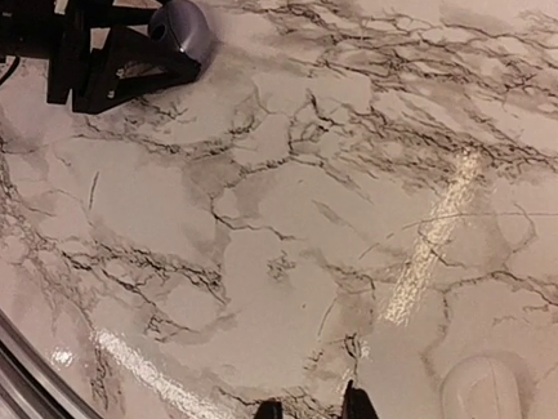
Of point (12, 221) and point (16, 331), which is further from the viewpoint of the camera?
point (12, 221)

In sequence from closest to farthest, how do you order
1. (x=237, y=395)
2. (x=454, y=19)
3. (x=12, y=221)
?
(x=237, y=395), (x=454, y=19), (x=12, y=221)

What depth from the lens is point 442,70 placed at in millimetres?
267

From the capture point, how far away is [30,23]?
0.225 meters

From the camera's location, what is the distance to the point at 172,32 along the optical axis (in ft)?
0.959

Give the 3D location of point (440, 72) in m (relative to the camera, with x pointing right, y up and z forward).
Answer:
(0.105, 0.089, 0.267)

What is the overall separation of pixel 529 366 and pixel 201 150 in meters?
0.240

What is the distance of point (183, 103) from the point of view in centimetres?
30.5

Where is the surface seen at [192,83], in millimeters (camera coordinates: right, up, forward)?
(-62, 90, 307)

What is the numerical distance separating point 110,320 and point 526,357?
9.94 inches

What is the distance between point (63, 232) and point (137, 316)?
9.0cm

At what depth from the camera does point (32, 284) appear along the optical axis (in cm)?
29.4

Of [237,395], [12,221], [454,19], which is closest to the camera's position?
[237,395]

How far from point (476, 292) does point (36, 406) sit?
301 millimetres

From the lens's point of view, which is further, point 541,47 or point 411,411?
point 541,47

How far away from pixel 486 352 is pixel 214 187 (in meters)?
0.190

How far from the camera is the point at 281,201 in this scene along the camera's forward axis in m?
0.267

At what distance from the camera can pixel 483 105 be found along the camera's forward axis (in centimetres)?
25.4

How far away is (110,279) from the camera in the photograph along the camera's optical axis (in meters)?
0.280

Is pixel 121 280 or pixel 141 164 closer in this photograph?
pixel 121 280

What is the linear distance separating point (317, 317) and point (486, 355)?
0.096m

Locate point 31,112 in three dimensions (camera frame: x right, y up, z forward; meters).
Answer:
(-0.219, 0.083, 0.345)

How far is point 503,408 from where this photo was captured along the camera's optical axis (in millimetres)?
200
